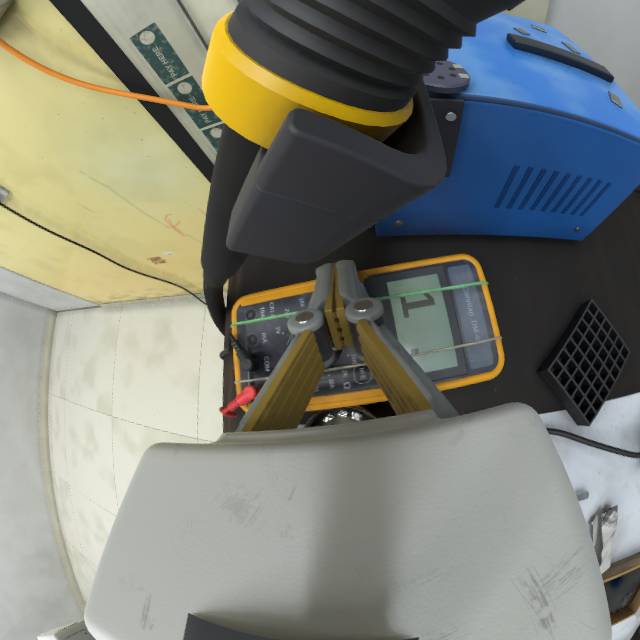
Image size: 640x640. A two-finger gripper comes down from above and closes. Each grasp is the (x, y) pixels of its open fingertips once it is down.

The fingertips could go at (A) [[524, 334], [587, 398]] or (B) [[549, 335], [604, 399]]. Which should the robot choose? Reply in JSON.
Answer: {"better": "B", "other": "finger_hits_object"}

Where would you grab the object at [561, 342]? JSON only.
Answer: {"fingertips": [[554, 324], [612, 392]]}

